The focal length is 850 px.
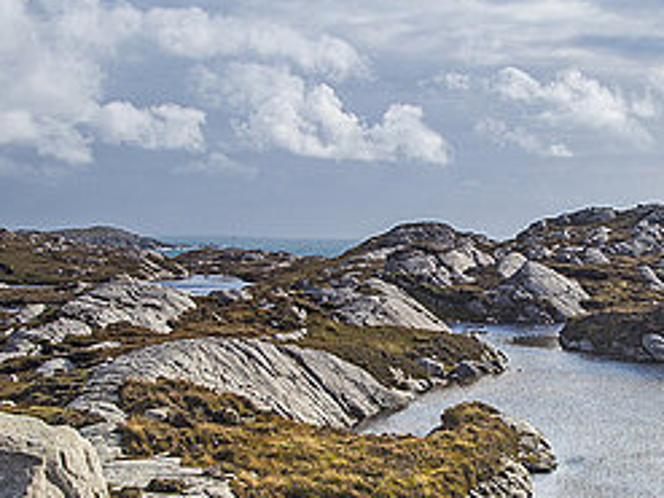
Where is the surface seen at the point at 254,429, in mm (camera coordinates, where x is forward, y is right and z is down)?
(52626, -4561, 11222)

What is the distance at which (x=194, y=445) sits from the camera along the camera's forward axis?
4467cm

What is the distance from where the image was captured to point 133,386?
185ft

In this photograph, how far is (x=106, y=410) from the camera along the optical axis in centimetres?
5105

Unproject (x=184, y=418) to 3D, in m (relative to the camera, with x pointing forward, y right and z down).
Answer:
(51.52, -8.47, 10.22)

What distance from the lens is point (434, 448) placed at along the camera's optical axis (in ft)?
165

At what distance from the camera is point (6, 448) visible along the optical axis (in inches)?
757

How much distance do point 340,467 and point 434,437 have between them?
12.4 metres

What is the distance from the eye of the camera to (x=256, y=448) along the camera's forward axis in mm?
45724

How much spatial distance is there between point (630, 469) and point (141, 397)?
30.8 meters

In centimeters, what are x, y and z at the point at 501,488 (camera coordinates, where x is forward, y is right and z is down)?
(4559, 950, 1350)

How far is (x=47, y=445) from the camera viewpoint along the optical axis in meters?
19.7

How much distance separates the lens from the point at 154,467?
3691 cm

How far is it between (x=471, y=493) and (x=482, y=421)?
15538 millimetres

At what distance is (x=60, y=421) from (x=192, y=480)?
13870 mm

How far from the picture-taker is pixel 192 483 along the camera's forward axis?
111ft

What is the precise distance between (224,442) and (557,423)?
3039 centimetres
